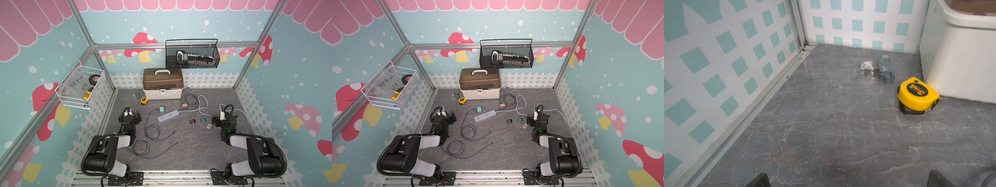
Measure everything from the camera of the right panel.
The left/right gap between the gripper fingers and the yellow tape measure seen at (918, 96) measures 0.113m right.
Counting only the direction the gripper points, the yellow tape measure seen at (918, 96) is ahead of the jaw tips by 0.157m.
